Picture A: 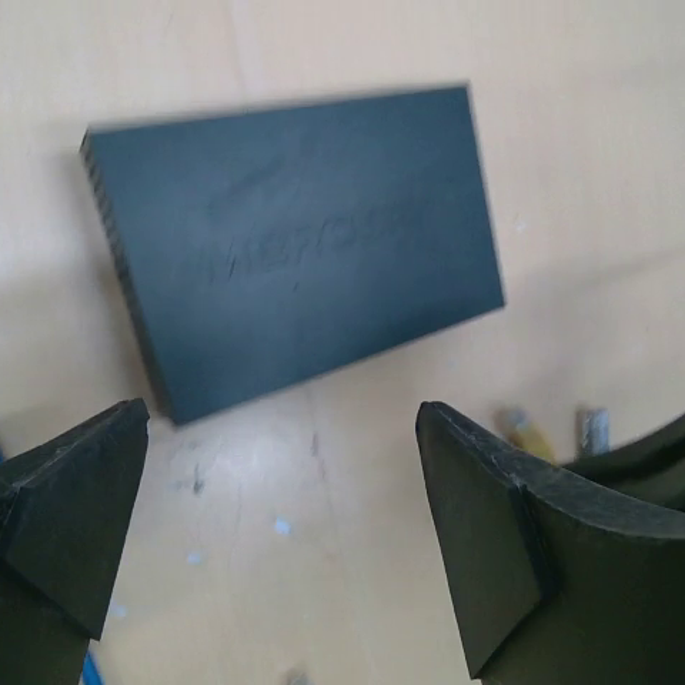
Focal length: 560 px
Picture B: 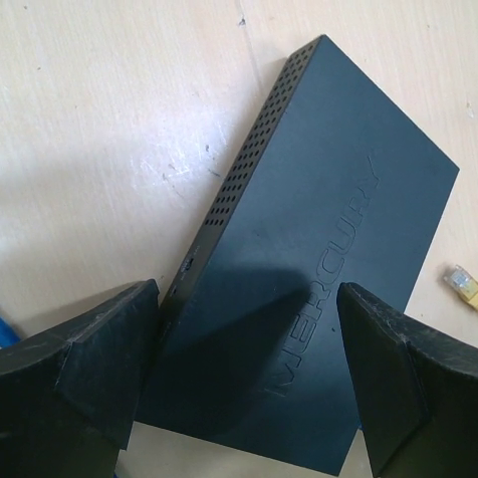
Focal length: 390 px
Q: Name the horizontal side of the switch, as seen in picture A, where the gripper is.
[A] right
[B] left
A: A
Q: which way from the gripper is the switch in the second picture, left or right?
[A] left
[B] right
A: B
